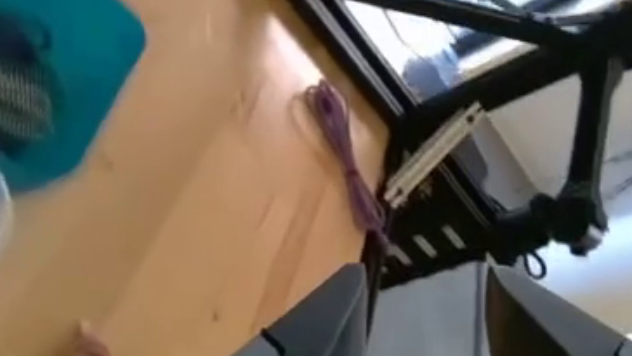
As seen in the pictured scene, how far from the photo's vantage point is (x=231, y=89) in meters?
0.483

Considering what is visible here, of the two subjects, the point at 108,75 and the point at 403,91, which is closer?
the point at 108,75

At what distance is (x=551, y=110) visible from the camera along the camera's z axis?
3471 millimetres

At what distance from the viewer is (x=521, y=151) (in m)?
3.662

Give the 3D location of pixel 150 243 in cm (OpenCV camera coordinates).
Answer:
(-10.4, 4.2, 36.6)

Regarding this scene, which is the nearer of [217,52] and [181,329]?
[181,329]

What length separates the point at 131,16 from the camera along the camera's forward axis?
33.1 cm

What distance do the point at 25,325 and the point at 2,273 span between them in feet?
0.093

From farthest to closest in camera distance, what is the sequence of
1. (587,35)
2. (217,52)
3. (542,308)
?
(587,35)
(217,52)
(542,308)

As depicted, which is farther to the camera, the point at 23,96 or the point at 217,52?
the point at 217,52

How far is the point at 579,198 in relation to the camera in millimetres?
675

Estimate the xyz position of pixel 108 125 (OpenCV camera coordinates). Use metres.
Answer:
(-0.132, -0.033, 0.375)

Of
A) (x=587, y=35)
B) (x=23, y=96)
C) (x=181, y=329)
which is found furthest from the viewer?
(x=587, y=35)

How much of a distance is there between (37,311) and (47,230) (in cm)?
4.5

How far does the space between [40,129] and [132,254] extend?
0.089 metres

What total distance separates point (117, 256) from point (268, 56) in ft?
0.865

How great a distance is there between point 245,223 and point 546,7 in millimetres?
3426

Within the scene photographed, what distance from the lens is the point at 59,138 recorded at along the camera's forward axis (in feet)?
1.034

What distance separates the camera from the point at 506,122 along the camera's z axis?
3610 millimetres

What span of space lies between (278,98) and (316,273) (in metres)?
0.167

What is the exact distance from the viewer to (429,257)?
0.810 meters

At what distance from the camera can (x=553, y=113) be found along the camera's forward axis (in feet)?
11.412

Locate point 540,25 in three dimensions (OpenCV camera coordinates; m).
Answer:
(0.229, -0.156, 0.555)
